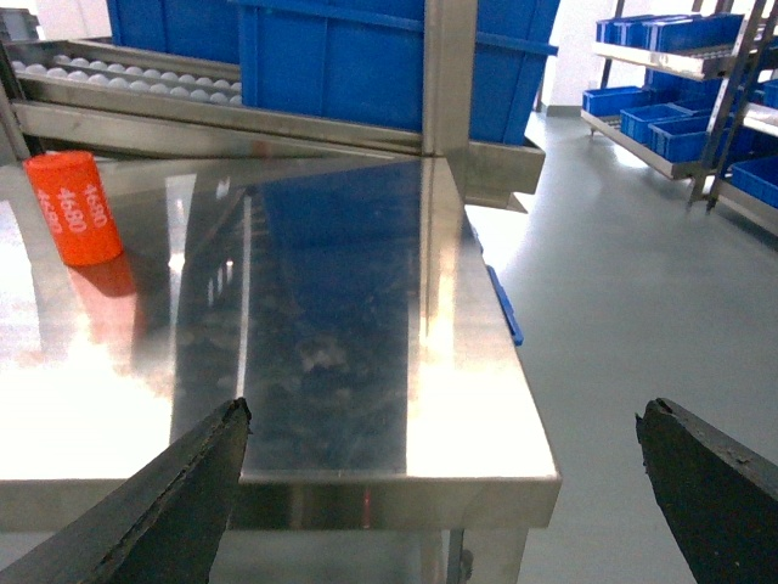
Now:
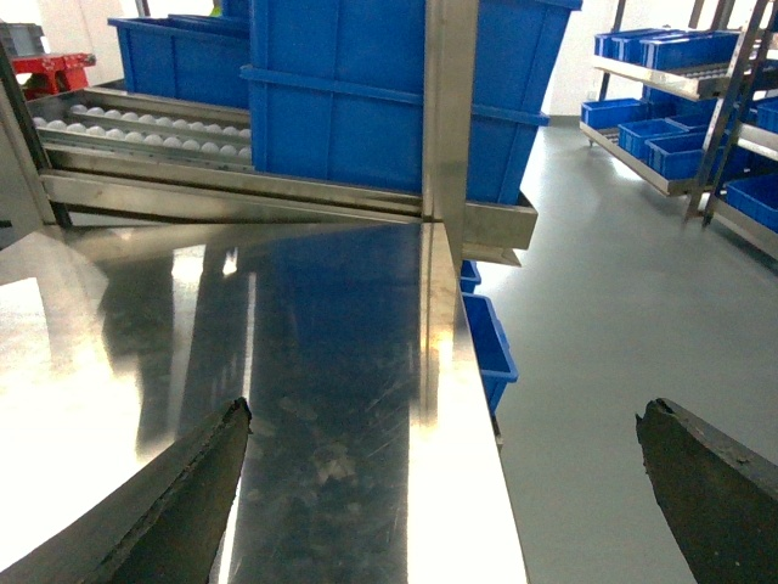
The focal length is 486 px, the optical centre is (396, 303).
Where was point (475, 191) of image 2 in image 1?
[479, 130]
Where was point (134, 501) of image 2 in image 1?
on the gripper
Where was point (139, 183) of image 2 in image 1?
[120, 115]
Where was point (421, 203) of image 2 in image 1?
[421, 141]
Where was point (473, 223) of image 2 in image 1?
[477, 163]
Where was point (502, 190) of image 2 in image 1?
[508, 129]
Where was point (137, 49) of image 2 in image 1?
[125, 2]
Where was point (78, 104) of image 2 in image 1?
[61, 54]
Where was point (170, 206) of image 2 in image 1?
[154, 140]
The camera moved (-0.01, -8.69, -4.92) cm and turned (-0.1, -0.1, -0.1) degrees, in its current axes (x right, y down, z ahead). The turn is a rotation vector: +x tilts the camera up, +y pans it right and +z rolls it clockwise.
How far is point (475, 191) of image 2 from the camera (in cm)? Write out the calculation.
Match in image 1: (479, 130)
Lens distortion: small
Corrected for the turn = (479, 130) rotated by (0.1, 0.1, 0.1) degrees = (480, 129)
Disparity in y = 129 - 191 = -62 px
Pixels from centre = 129 - 303 = -174 px
Depth = (focal length · move down - pixels from centre · move ahead) / disparity = (486 · (-8.69) - (-174) · (-4.92)) / (-62) = (-4223.34 - 856.08) / (-62) = -5079.42 / (-62) = 81.9 cm
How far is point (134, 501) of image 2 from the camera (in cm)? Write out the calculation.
Match in image 1: it moves with the camera, so can't triangulate
Depth ≈ 7.2 cm
